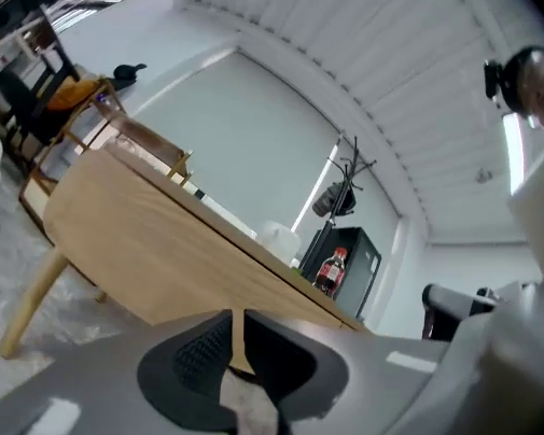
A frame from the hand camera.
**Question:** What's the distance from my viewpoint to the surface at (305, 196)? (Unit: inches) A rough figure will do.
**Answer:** approx. 66 in

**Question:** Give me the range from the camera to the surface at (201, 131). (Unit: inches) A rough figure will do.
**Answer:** approx. 51 in

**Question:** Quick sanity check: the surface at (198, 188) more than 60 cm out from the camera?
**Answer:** yes

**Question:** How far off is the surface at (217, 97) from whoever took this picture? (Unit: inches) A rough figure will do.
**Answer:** approx. 55 in

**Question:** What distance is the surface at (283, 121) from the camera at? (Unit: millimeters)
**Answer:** approx. 1722 mm

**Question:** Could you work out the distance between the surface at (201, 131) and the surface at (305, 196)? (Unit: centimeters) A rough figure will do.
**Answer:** approx. 117 cm

